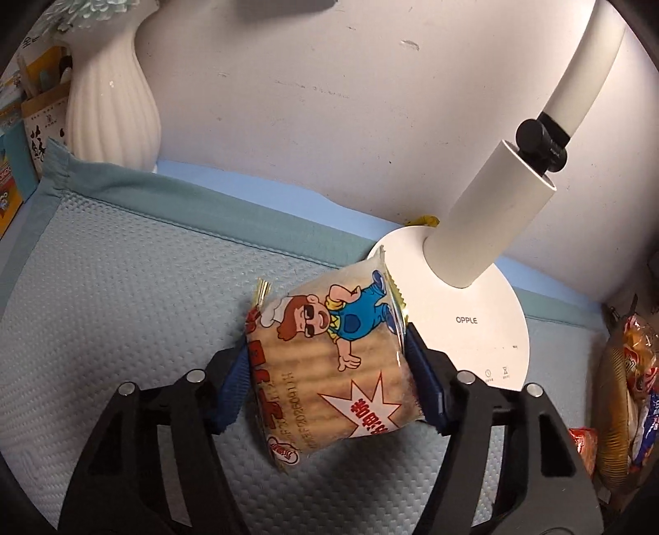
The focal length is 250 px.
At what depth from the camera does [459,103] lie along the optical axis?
5.64 inches

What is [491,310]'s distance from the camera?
0.15m

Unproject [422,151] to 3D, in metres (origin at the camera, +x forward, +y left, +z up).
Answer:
(0.181, -0.075, 0.091)

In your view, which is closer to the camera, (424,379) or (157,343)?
(424,379)

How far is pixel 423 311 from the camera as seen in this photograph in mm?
139

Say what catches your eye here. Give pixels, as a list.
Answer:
- white ribbed vase [111, 107]

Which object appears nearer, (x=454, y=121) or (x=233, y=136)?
(x=454, y=121)

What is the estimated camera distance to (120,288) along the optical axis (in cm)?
10.8

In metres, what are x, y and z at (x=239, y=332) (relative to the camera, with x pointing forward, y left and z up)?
(0.119, 0.045, -0.034)

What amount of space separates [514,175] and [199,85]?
0.23 meters

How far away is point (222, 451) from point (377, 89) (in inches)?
9.21

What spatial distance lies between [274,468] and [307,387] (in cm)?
5.0

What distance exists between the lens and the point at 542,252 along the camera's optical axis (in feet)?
0.77

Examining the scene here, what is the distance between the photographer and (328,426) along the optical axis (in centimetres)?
7.6

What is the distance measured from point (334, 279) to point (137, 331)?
105mm

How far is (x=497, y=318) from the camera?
0.498ft

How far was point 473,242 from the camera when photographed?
0.429 ft

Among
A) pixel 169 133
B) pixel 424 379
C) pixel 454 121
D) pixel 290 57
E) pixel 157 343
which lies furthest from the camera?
pixel 169 133
